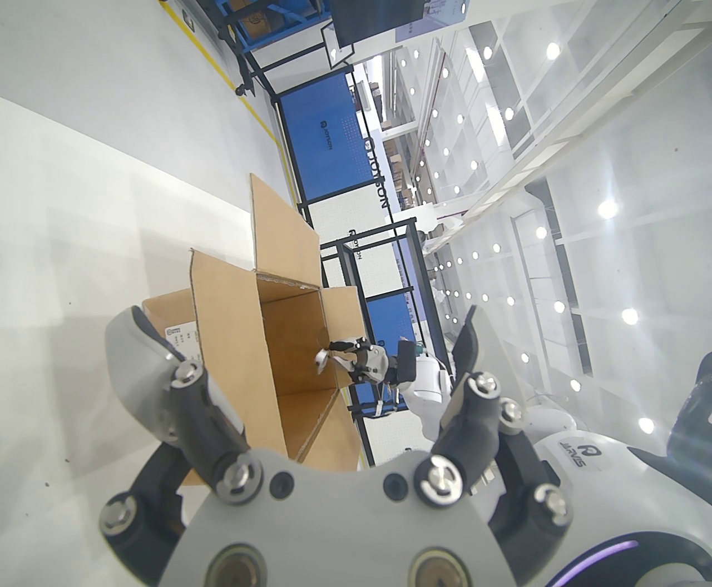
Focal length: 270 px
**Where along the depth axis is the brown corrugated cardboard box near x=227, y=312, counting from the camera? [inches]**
8.8

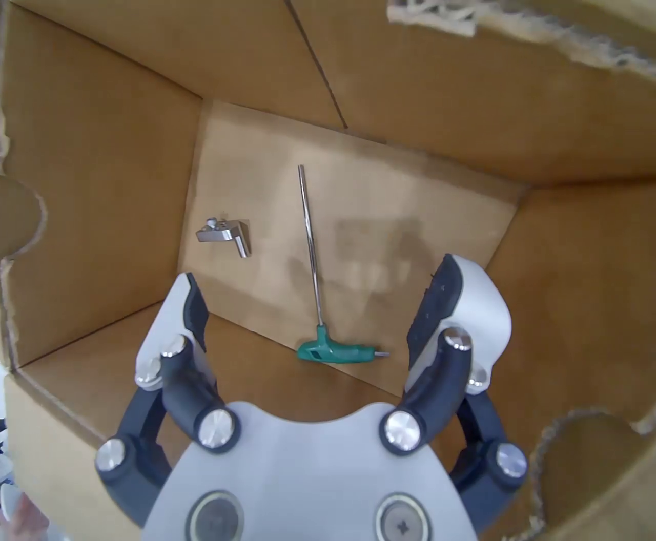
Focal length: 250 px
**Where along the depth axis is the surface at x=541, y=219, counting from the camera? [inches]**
6.0

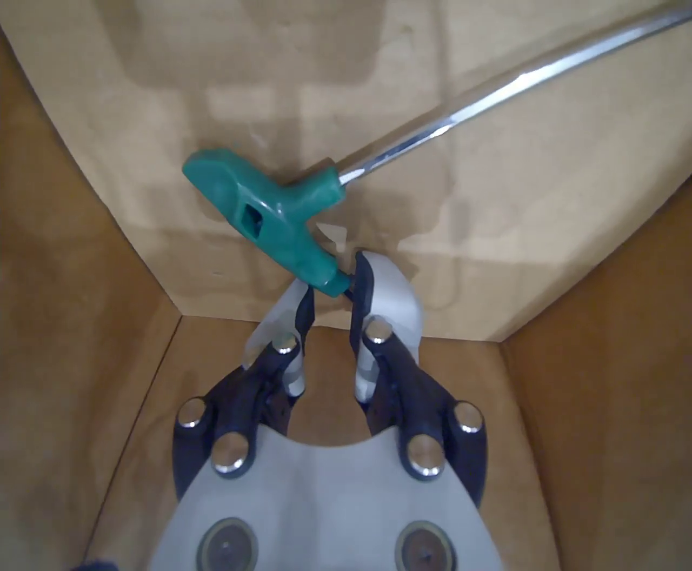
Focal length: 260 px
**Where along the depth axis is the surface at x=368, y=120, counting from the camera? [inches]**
3.2

